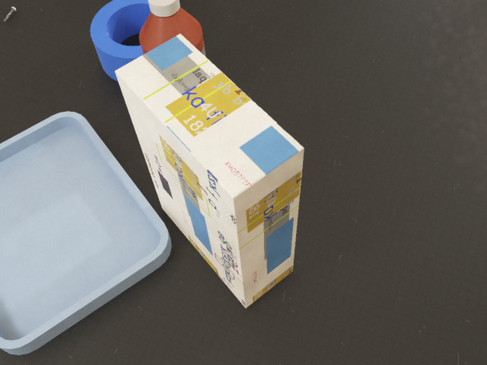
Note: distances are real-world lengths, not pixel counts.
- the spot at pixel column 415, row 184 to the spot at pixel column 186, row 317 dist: 282 mm
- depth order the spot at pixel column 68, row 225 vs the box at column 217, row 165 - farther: the spot at pixel column 68, row 225
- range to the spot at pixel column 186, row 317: 524 mm
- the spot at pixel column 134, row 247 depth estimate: 562 mm
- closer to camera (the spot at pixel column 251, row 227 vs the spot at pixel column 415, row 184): the spot at pixel column 251, row 227
